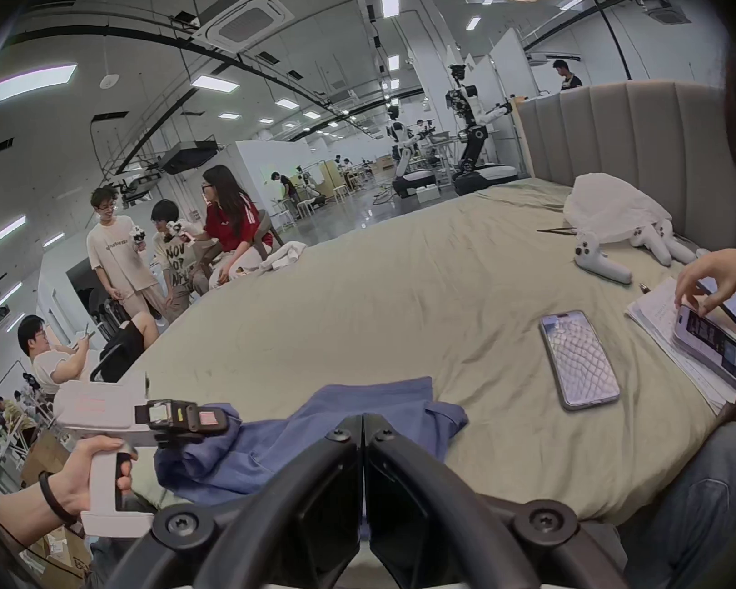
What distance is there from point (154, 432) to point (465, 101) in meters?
2.947

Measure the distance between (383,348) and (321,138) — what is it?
762.6cm

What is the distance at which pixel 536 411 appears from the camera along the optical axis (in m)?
0.215

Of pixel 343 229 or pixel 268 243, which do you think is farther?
pixel 343 229

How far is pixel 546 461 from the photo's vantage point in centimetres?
16.7

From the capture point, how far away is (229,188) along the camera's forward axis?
1.451m

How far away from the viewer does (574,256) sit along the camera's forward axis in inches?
15.75

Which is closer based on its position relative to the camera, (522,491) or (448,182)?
(522,491)

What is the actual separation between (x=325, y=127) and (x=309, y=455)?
7902 millimetres

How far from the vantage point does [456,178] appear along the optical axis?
248.3 centimetres

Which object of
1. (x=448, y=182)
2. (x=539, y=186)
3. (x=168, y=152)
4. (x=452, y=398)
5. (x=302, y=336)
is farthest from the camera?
(x=168, y=152)

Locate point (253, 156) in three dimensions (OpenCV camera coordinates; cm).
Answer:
(-315.7, -386.1, 607.7)

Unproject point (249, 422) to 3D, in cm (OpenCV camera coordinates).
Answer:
(-17.6, 18.9, 32.7)

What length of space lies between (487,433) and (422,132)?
440.4cm

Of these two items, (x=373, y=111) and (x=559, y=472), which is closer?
(x=559, y=472)

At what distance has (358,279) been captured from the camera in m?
0.663

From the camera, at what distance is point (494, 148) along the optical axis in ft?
11.297

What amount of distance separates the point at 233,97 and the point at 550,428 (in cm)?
852.1

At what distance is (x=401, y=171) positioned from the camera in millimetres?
3940

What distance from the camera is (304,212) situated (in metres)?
6.451

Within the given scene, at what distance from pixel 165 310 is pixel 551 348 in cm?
226.7

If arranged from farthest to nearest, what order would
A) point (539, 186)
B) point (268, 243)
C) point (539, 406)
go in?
point (268, 243) → point (539, 186) → point (539, 406)

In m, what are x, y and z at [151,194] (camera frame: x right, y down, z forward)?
(-6.531, -3.126, 5.665)
